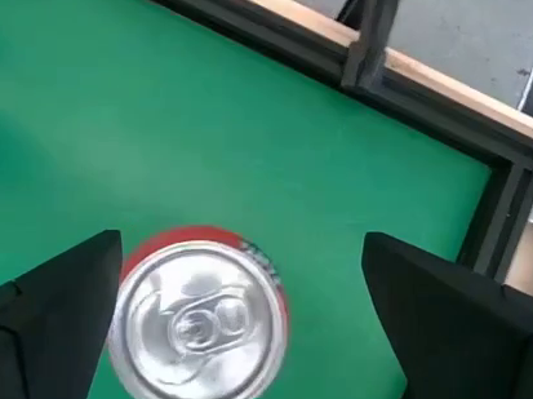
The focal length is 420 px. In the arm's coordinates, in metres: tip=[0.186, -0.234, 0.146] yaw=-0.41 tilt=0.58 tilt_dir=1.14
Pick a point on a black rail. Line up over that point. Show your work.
Black rail: pixel (305, 39)
Spot straight below the gripper: (236, 255)
Error right in the image ≈ 0.054 m
Error up in the image ≈ 0.140 m
Image right, in the arm's axes = (cos(yaw), sin(yaw)) = (cos(-0.41), sin(-0.41)) = (0.917, -0.399)
Image up, in the arm's axes = (-sin(yaw), cos(yaw)) = (0.399, 0.917)
Move = error right × image right + error up × image up = 0.054 × (0.917, -0.399) + 0.140 × (0.399, 0.917) = (0.105, 0.107) m
Target = tip + move = (0.186, -0.234) + (0.105, 0.107) = (0.291, -0.127) m
Distance to move = √(0.105² + 0.107²) = 0.150 m
Lined up to begin with (within 0.02 m)? 0.150 ≥ 0.02, so no
